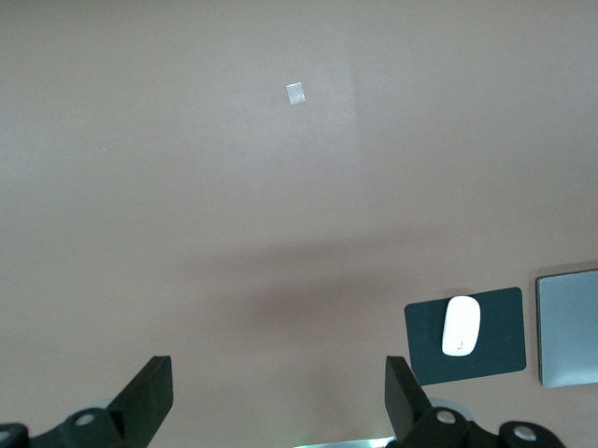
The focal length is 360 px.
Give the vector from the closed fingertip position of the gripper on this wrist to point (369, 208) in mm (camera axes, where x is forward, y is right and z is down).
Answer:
(440, 123, -95)

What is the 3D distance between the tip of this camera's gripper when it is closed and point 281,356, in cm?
52.4

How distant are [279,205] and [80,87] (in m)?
0.368

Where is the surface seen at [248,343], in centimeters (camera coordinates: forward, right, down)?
(65.4, -9.7, 20.8)

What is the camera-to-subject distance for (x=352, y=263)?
62.3cm

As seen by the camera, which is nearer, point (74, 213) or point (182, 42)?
point (182, 42)

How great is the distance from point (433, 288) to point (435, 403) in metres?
0.228

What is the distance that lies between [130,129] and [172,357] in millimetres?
407

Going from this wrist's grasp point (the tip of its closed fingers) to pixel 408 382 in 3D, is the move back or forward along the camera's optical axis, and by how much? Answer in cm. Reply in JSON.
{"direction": "back", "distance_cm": 3.8}

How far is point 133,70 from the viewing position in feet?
1.853

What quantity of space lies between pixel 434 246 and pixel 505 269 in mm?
132

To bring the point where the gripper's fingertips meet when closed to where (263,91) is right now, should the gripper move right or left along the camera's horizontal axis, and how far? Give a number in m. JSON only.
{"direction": "left", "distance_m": 0.051}

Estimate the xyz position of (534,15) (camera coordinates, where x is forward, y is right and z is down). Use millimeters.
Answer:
(542, 352, -321)

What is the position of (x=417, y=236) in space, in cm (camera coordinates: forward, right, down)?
(61.3, 19.5, 1.4)

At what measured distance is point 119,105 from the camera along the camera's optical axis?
0.575 meters

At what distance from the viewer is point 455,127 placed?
57.7 centimetres

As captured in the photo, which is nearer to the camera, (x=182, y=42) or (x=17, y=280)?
(x=182, y=42)

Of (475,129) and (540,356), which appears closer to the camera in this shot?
(475,129)

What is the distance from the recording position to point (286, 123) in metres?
0.579

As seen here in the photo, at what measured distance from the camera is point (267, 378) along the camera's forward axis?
2.192ft

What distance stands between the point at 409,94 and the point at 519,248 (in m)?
0.321

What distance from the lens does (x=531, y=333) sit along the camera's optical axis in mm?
643

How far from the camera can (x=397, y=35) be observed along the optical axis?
55.0 cm

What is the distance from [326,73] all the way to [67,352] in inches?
26.50

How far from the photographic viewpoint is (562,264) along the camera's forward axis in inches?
24.39
